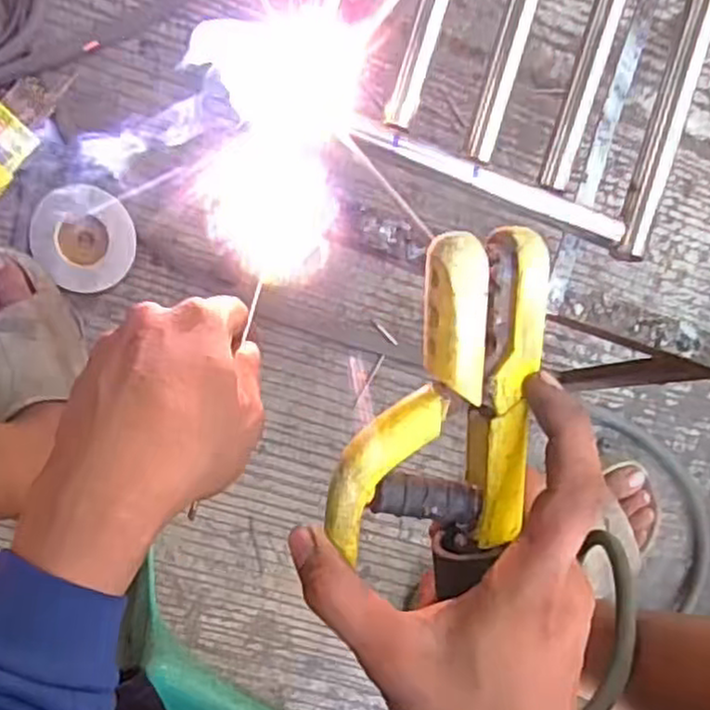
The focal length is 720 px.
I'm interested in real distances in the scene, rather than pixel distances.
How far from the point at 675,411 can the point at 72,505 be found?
0.73m

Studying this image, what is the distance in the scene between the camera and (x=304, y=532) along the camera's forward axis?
289 millimetres

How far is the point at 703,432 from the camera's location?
0.82 m

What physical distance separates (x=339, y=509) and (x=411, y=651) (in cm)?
6.1

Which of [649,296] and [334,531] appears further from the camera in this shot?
[649,296]

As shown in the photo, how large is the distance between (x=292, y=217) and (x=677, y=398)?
466 millimetres

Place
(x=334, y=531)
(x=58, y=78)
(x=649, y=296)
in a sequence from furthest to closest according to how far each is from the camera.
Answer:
(x=649, y=296)
(x=58, y=78)
(x=334, y=531)

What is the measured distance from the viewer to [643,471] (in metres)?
0.77

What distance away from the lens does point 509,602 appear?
0.27 metres

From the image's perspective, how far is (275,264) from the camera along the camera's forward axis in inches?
29.39

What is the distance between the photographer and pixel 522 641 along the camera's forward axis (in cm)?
26.4

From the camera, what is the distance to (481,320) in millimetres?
263

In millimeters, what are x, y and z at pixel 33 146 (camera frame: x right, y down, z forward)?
(-299, -187, 683)

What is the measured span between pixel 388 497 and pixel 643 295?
62.4 centimetres

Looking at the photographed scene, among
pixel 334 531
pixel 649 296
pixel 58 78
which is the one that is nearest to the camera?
pixel 334 531

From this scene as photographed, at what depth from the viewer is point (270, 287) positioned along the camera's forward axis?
29.32 inches

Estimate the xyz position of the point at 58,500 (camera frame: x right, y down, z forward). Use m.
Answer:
(-0.108, 0.054, 0.252)

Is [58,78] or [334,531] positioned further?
[58,78]

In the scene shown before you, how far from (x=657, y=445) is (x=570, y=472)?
1.991 ft

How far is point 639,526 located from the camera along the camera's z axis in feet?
2.52

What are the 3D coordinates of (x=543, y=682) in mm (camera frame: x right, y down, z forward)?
(72, 128, 268)

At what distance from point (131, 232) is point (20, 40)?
0.650 ft

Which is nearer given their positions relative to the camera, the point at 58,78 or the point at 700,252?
the point at 58,78
